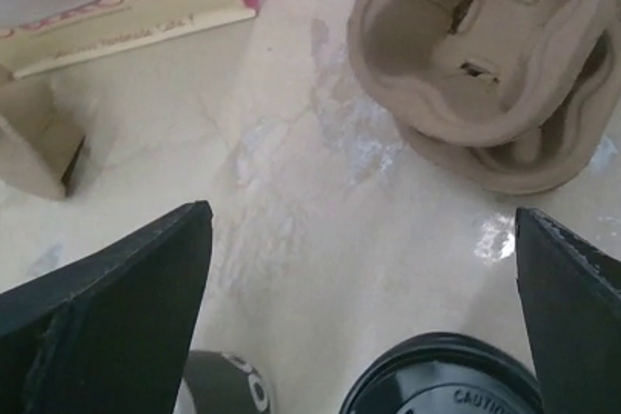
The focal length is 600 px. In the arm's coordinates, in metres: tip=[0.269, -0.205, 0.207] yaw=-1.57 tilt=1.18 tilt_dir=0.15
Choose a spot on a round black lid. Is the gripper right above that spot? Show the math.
Round black lid: at (443, 413)
Where the gripper would land: (494, 271)
Offset right in the picture ≈ -0.001 m
Offset up in the picture ≈ -0.054 m
Picture right, in the arm's axes = (cos(yaw), sin(yaw)) = (cos(-1.57), sin(-1.57)) = (0.001, -1.000)
Picture up, in the arm's axes = (-sin(yaw), cos(yaw)) = (1.000, 0.001)
Move = offset right * picture right + offset up * picture up = -0.001 * (0.001, -1.000) + (-0.054) * (1.000, 0.001) = (-0.054, 0.001) m
Target = tip + move = (0.269, -0.205) + (-0.054, 0.001) = (0.215, -0.204) m
Distance to move = sqrt((-0.054)^2 + 0.001^2) = 0.054 m
Lined up (within 0.02 m)? 0.054 >= 0.02, so no
